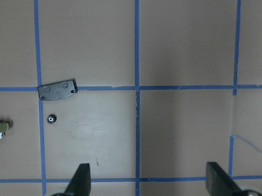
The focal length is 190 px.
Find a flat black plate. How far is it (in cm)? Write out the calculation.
Position in the image: (58, 89)
Edge pixels: (38, 95), (77, 86)
Span in pixels = sqrt((77 - 38)**2 + (95 - 86)**2) = 40 px
Actual span ~ 9.3 cm
Depth = focal length * actual span / span in pixels = 190 * 9.3 / 40 = 44.2 cm
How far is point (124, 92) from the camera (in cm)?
47.0
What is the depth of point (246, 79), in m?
0.471
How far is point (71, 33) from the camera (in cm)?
45.4
